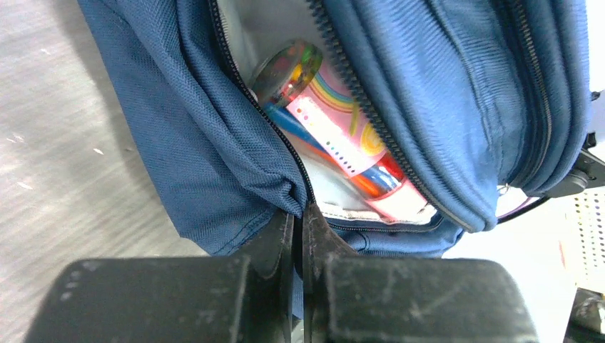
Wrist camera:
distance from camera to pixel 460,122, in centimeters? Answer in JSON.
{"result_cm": 13.7}
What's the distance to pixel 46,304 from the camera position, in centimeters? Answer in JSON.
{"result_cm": 3.1}
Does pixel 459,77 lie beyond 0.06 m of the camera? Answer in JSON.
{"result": true}
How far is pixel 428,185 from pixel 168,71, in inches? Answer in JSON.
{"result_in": 4.8}
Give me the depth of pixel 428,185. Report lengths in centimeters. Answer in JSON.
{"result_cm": 14.2}
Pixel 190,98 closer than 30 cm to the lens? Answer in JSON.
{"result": true}
